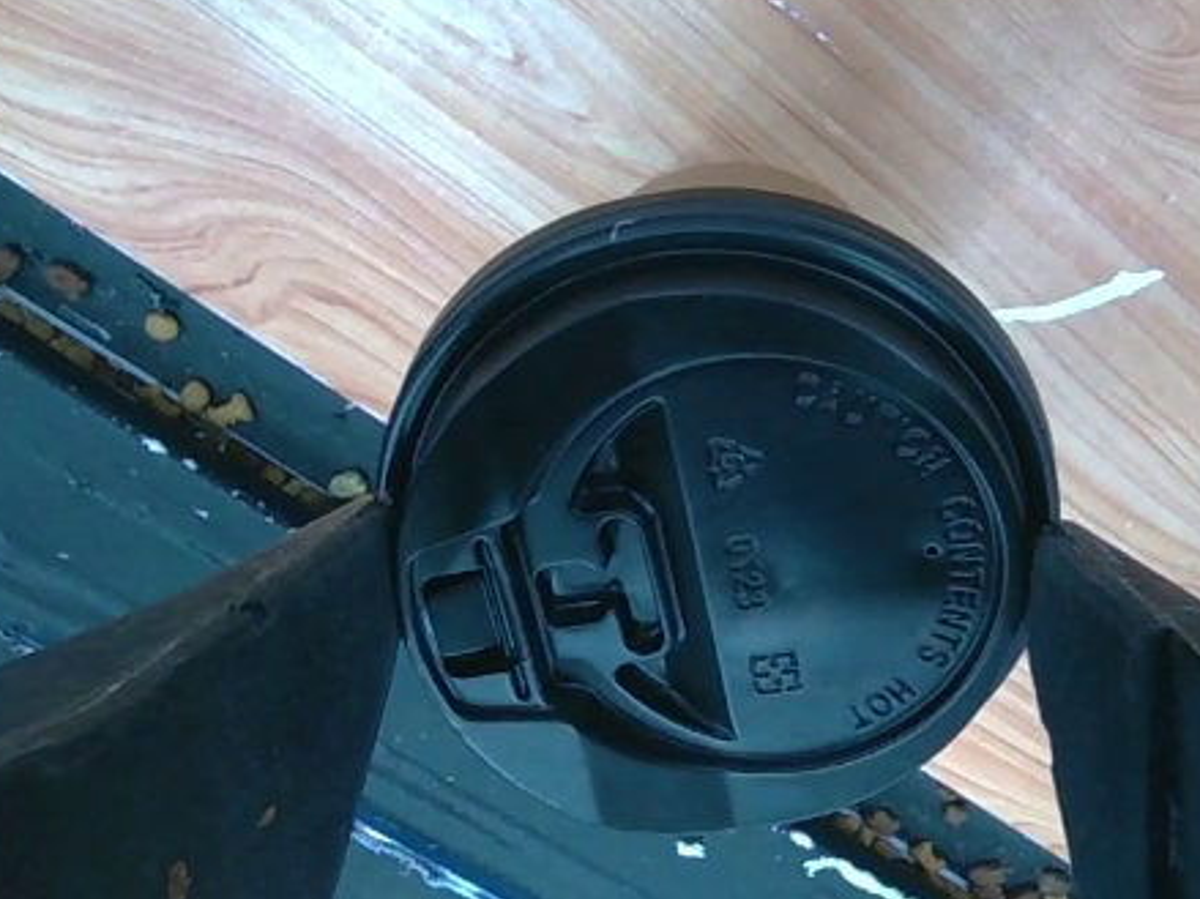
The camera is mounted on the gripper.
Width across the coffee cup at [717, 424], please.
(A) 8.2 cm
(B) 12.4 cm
A
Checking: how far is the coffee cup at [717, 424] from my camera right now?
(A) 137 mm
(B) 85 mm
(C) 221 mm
A
